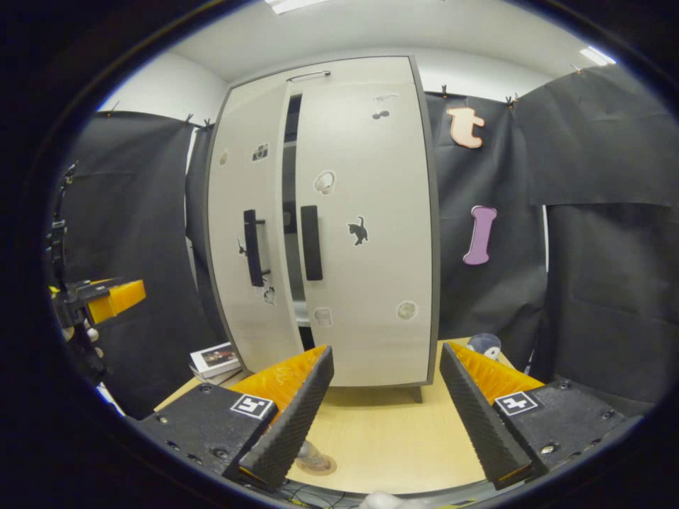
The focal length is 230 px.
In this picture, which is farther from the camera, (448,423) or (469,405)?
(448,423)

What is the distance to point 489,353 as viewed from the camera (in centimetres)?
43.1

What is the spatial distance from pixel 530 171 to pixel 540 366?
1.09 meters

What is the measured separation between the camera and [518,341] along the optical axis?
31.31 inches

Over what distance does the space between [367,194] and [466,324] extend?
944 mm

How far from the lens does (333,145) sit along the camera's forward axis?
349mm

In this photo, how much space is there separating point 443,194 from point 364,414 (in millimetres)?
974

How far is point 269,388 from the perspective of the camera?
90 millimetres

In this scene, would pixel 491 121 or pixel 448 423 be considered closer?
pixel 448 423

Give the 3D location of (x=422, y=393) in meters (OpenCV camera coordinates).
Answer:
(0.218, 0.457, 0.504)

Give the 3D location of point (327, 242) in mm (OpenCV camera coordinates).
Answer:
(-20, -23, 376)

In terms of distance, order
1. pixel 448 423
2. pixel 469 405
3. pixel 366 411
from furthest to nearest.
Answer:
1. pixel 366 411
2. pixel 448 423
3. pixel 469 405

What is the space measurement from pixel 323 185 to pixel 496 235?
85.9cm

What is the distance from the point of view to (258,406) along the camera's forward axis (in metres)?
0.07

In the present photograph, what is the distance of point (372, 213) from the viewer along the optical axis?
0.36 m

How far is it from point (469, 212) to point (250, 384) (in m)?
1.01

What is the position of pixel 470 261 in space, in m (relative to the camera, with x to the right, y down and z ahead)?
(0.573, 0.035, 0.875)

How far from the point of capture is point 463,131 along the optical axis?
797 millimetres

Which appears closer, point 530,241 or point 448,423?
point 448,423

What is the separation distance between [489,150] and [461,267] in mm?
661

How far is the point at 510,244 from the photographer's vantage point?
0.81m

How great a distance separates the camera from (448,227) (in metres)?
0.88

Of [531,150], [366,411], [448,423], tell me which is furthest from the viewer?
[531,150]
